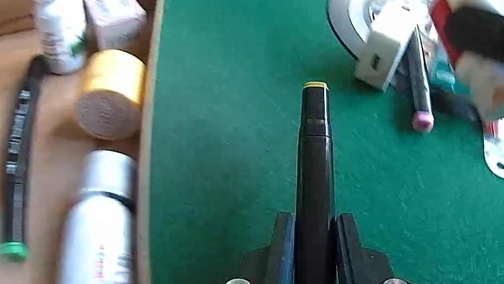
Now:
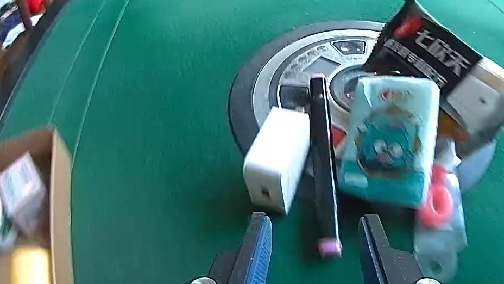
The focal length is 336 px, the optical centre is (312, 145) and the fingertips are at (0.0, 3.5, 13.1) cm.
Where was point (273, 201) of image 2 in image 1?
[380, 72]
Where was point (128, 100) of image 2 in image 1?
out of view
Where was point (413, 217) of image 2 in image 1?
[482, 126]
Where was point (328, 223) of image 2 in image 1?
[423, 101]
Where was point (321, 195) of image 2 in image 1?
[417, 79]
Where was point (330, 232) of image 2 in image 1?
[424, 108]
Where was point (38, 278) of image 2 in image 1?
[129, 81]
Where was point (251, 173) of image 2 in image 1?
[372, 40]
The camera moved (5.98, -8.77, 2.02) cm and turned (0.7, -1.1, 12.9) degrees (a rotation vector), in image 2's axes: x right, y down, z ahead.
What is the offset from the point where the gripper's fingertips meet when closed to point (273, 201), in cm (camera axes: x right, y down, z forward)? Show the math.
Same point in image 1: (380, 72)
Lens distortion: small
Corrected for the turn = (380, 72) rotated by (-0.7, 1.1, -12.9) degrees = (369, 62)
Parallax in y = 62 − 201 = -139 px
Pixels from centre = 62 − 145 = -83 px
Depth = (focal length × move down − pixels from centre × move ahead) ÷ parallax = (336 × (-8.77) − (-83) × 2.02) ÷ (-139) = (-2946.72 − (-167.66)) ÷ (-139) = -2779.06 ÷ (-139) = 20.0 cm
Right of the camera = (x − centre x) × depth ÷ focal length = (273 − 312) × 20.0 ÷ 336 = -2.3 cm
Down from the camera = (y − centre y) × depth ÷ focal length = (201 − 145) × 20.0 ÷ 336 = 3.3 cm
Offset = (right, down, depth) − fingertips = (-2.3, 3.3, 20.0) − (0.0, 3.5, 13.1) = (-2.3, -0.2, 6.9) cm
Would closing now pinch that exact spot? no
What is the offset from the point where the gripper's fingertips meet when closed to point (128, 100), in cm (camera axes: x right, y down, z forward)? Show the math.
Same point in image 1: out of view, so can't triangulate
Depth ≈ 27.8 cm
Right of the camera ≈ -17.2 cm
Down from the camera ≈ -4.2 cm
Offset = (right, down, depth) − fingertips = (-17.2, -4.2, 27.8) − (0.0, 3.5, 13.1) = (-17.2, -7.7, 14.7) cm
Would closing now pinch that exact spot? no
